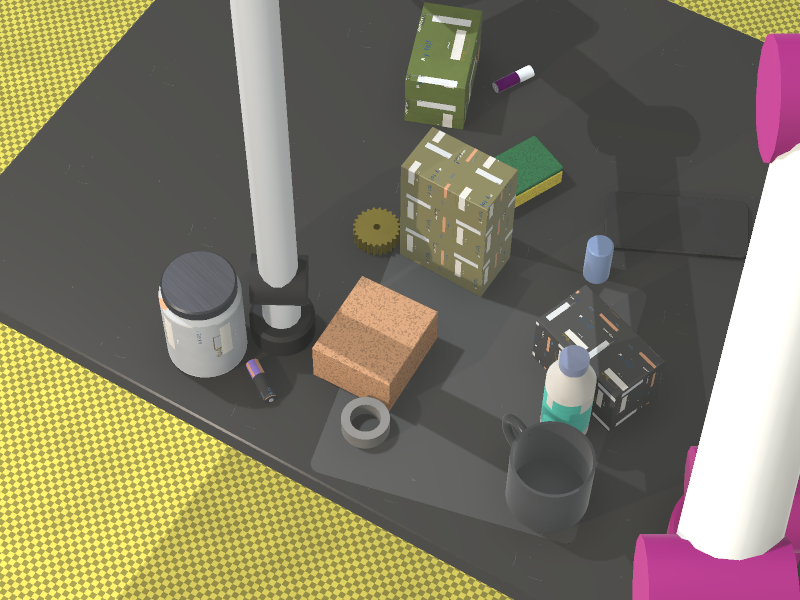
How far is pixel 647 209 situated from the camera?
212.6 cm

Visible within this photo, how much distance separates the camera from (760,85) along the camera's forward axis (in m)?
1.493

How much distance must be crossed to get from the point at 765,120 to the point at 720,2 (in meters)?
1.742

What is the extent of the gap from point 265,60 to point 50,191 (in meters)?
0.592

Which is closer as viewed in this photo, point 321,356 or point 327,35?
point 321,356

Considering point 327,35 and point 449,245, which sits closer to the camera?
point 449,245

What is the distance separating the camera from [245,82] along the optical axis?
165.8 cm

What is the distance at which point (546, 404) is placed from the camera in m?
1.932

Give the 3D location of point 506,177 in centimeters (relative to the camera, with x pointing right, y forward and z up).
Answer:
(10.9, 195.7, 12.6)

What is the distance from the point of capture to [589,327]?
6.439 feet

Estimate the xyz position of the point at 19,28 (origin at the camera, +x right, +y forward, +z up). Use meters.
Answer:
(-0.622, 3.117, 0.444)

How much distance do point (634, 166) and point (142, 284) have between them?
0.571 m

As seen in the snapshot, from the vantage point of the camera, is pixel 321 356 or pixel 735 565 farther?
pixel 321 356

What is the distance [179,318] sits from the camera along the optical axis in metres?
1.924

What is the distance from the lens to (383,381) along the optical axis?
1948 mm

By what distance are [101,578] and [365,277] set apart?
0.785 m

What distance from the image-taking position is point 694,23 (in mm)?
2286

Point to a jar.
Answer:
(203, 314)
